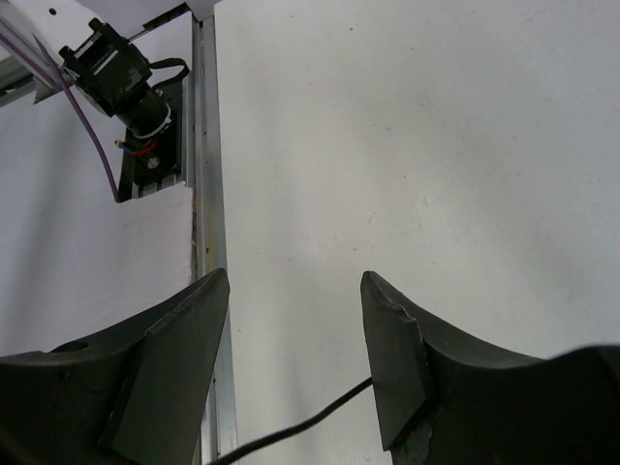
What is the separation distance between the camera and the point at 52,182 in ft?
1.965

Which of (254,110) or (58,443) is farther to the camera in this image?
(254,110)

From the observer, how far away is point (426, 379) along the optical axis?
6.9 centimetres

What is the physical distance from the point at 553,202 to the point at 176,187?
1.349 ft

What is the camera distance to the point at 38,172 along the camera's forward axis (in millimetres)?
630

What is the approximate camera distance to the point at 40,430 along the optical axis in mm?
52

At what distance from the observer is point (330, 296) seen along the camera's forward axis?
33.9 cm

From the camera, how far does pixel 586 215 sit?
29.6 centimetres

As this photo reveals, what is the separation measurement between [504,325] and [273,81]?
0.417 m

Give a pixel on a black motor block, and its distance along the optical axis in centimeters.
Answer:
[111, 73], 43.7 centimeters

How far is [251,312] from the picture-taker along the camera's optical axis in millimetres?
360

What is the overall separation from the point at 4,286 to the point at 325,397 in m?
0.487

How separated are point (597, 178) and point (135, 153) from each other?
518mm

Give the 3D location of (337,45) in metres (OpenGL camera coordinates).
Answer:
(0.037, 0.261, -0.510)

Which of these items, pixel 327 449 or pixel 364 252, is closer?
pixel 327 449

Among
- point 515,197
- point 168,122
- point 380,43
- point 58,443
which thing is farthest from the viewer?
point 168,122

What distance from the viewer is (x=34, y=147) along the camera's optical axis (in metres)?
0.676

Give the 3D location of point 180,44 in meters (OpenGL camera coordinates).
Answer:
(-0.228, 0.341, -0.660)

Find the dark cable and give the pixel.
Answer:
[312,421]
